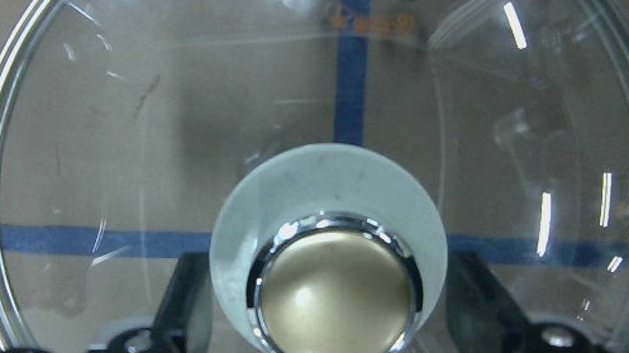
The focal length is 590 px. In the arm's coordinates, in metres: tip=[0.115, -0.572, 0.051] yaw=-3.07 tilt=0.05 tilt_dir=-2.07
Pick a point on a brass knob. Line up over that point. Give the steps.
Brass knob: pixel (338, 295)
Where the gripper would land: (330, 284)
Offset right in the image ≈ 0.001 m
Offset up in the image ≈ 0.005 m
Image right, in the arm's axes = (cos(yaw), sin(yaw)) = (cos(-3.07), sin(-3.07)) = (-0.997, -0.072)
Image up, in the arm's axes = (-sin(yaw), cos(yaw)) = (0.072, -0.997)
Move = offset right × image right + offset up × image up = 0.001 × (-0.997, -0.072) + 0.005 × (0.072, -0.997) = (-0.001, -0.005) m
Goal = tip + move = (0.115, -0.572) + (-0.001, -0.005) = (0.114, -0.577) m
Distance to move = √((-0.001)² + (-0.005)²) = 0.005 m
Lined up before moving (within 0.02 m)? 0.005 < 0.02, so yes
